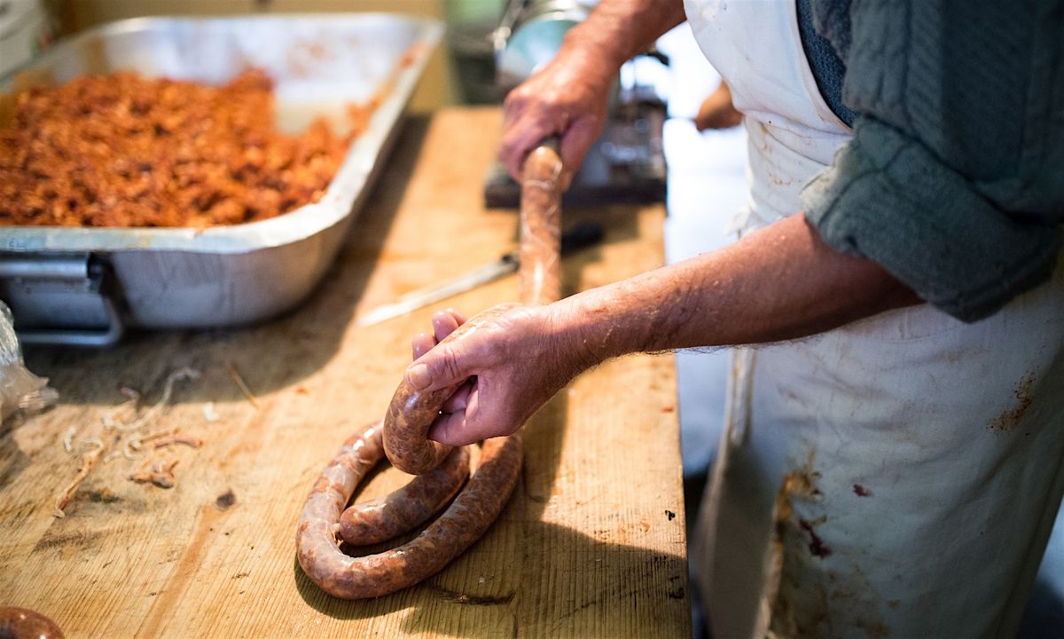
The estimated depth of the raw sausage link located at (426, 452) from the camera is 82.5 cm.
